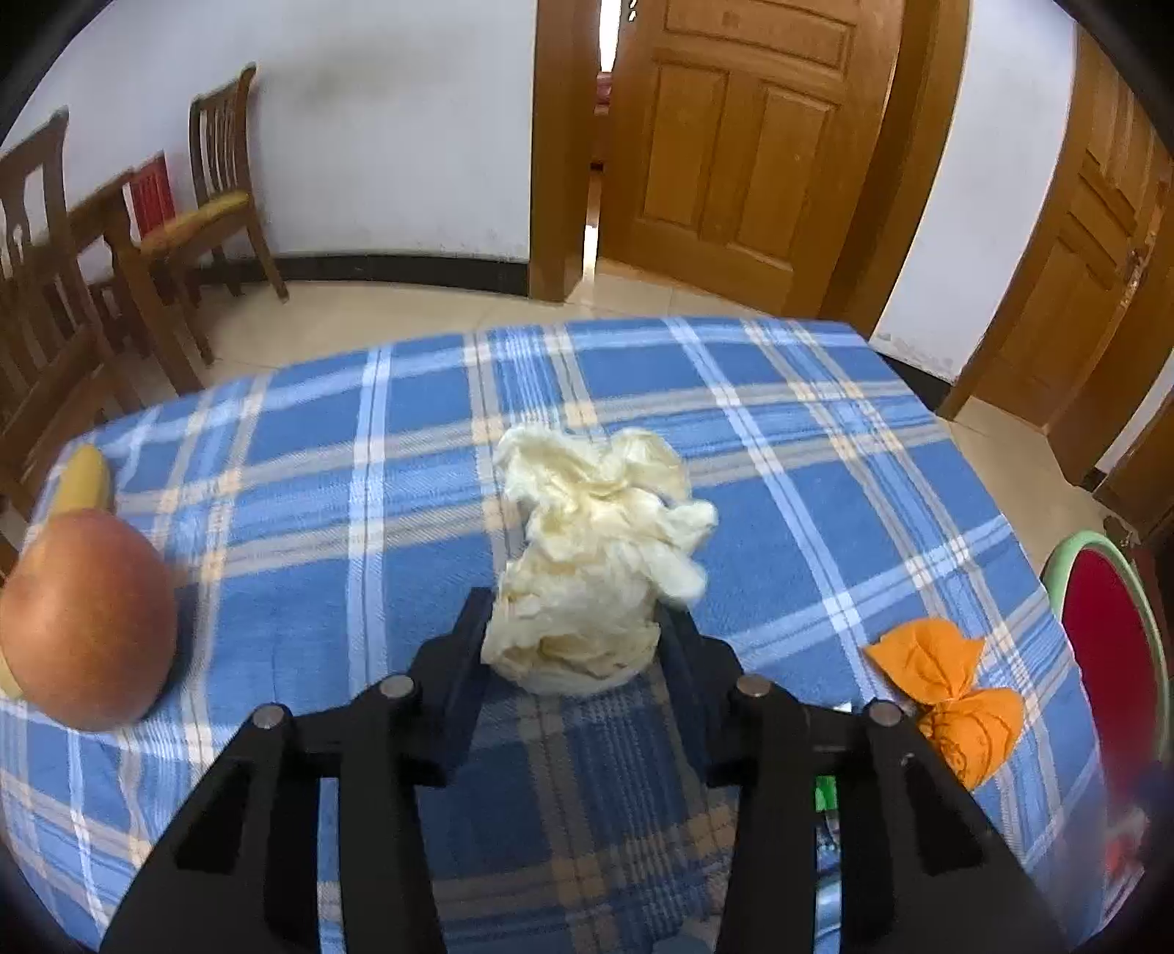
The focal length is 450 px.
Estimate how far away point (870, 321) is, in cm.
98.8
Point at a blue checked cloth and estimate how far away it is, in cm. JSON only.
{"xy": [330, 456], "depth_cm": 15.6}
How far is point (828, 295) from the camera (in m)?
1.144
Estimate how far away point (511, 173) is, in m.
0.965
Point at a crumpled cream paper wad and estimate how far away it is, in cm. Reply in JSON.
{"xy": [594, 557], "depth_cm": 9.6}
